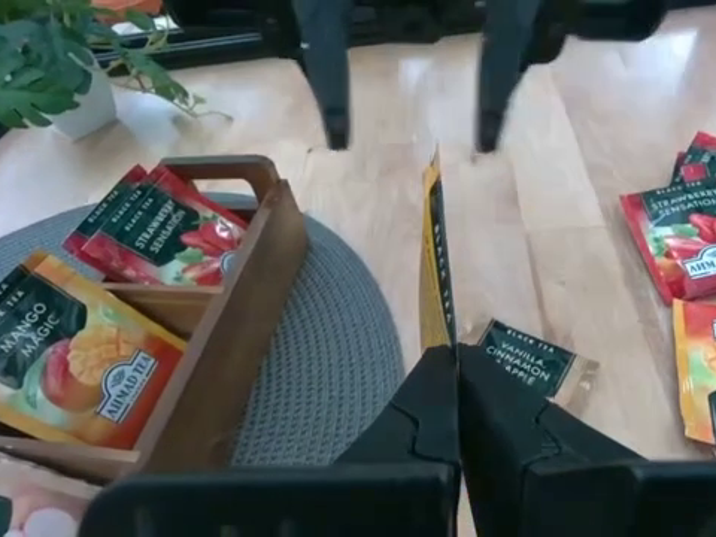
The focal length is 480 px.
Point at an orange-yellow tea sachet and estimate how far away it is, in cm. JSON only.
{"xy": [55, 360], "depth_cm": 19.6}
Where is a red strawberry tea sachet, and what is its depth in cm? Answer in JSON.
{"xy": [715, 251], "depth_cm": 24.2}
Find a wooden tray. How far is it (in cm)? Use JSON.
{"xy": [227, 315], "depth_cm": 21.3}
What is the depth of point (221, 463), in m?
0.209
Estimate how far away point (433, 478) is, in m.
0.035
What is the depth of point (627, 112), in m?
0.355
